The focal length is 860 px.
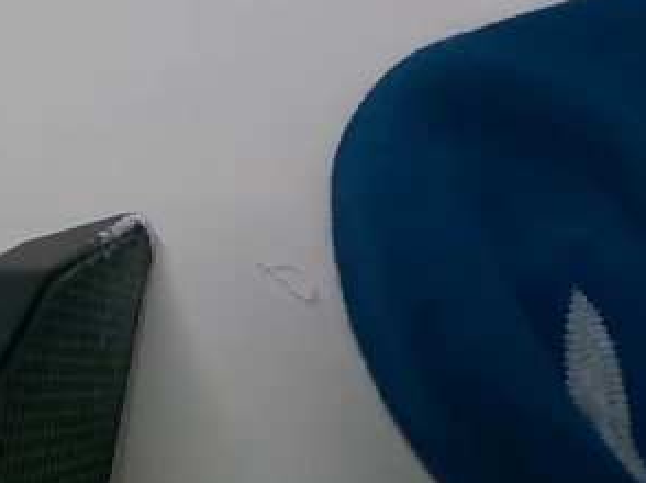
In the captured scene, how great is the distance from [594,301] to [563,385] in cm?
1.1

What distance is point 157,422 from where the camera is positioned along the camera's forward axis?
9.7 centimetres

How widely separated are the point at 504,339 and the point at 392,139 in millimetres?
30

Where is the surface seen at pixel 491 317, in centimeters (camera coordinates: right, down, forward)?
(1.9, 0.8, 9.5)

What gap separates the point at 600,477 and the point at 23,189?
0.074 m

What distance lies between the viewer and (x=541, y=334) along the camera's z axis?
0.096m

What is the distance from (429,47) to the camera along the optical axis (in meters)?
0.119

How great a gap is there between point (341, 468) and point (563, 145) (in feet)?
0.154

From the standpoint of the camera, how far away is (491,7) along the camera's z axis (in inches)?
5.04

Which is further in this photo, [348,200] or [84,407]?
[348,200]

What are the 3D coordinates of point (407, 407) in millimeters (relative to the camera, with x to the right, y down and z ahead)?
(9, 18, 96)

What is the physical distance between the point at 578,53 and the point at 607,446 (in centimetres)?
5.5

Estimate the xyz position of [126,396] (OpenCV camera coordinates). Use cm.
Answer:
(-2.2, 1.7, 9.8)

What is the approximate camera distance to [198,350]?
101mm

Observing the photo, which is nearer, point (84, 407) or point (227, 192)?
point (84, 407)

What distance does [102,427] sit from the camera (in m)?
0.089

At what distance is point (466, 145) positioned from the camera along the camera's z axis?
105 millimetres

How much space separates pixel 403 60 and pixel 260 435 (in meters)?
0.054

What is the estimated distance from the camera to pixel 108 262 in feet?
0.295

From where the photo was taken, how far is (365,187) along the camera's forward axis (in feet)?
0.352
